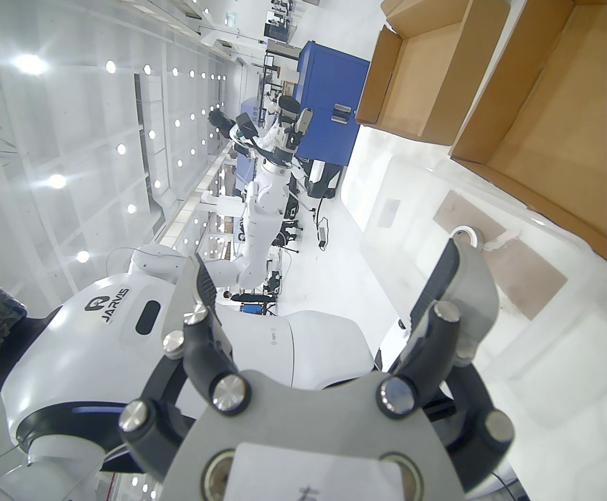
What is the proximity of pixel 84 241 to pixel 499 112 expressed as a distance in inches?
217.47

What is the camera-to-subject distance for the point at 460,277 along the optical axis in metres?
0.083

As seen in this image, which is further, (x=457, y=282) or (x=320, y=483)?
(x=457, y=282)

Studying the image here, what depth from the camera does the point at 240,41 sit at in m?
5.917

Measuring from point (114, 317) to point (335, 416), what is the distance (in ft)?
1.364

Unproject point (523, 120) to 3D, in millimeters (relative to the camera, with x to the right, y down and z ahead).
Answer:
(264, -148, 271)

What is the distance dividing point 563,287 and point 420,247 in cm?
21.4

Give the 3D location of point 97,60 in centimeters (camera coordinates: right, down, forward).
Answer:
(-369.8, -308.5, 348.1)

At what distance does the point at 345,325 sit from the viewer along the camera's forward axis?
1.805 ft

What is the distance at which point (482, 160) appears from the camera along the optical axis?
0.312 meters

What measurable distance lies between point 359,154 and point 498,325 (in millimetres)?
562

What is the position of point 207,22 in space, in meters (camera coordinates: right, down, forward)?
(-2.833, -5.874, 5.758)

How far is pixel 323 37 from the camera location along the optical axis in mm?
3743

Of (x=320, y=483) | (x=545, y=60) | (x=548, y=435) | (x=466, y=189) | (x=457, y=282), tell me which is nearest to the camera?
(x=320, y=483)

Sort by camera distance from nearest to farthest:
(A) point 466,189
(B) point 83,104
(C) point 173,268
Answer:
(A) point 466,189
(C) point 173,268
(B) point 83,104

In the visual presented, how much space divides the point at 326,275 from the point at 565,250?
2.301 meters

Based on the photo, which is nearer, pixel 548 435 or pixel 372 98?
pixel 548 435

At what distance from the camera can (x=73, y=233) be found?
3531 mm

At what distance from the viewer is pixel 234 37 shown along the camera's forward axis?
5.897m

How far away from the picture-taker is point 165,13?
14.167 ft

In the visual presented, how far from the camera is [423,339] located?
72 millimetres

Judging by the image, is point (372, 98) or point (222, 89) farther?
point (222, 89)

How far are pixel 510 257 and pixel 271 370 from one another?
0.412 m
